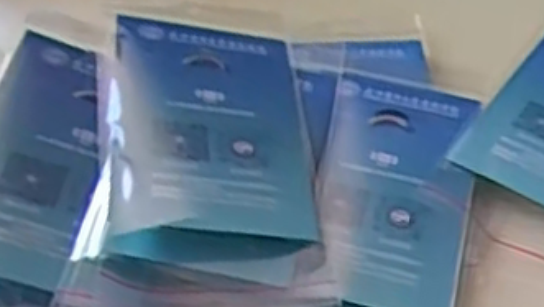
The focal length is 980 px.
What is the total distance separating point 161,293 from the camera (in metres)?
0.38

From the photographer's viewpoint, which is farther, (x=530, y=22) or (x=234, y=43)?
(x=530, y=22)

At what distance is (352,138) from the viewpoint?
17.44 inches

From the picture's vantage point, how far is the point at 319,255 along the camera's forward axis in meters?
0.39

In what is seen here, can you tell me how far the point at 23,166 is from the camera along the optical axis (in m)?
0.41

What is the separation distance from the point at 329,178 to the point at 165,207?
7.5cm

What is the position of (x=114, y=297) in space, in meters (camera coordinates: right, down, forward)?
(-0.059, 0.055, 0.377)

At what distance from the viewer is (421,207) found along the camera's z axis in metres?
0.42

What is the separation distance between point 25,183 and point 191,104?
77 millimetres

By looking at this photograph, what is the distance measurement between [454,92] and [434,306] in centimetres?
13.3

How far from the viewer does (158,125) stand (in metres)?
0.41

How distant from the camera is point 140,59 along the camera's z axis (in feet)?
1.48

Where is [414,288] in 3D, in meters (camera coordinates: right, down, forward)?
(0.057, 0.054, 0.387)

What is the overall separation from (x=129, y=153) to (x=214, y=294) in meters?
0.07

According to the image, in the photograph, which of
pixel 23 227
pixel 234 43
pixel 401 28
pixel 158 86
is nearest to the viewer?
pixel 23 227

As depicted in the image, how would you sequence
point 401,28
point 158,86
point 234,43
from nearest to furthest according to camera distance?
point 158,86, point 234,43, point 401,28

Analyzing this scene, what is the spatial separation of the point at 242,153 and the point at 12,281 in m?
0.10

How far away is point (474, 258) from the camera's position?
1.321 feet

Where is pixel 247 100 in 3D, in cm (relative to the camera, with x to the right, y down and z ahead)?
(-1.1, -2.4, 44.7)

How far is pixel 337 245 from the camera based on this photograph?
1.300 feet

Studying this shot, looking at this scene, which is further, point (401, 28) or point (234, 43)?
point (401, 28)

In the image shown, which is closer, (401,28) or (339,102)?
(339,102)

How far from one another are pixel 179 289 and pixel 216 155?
0.06 m
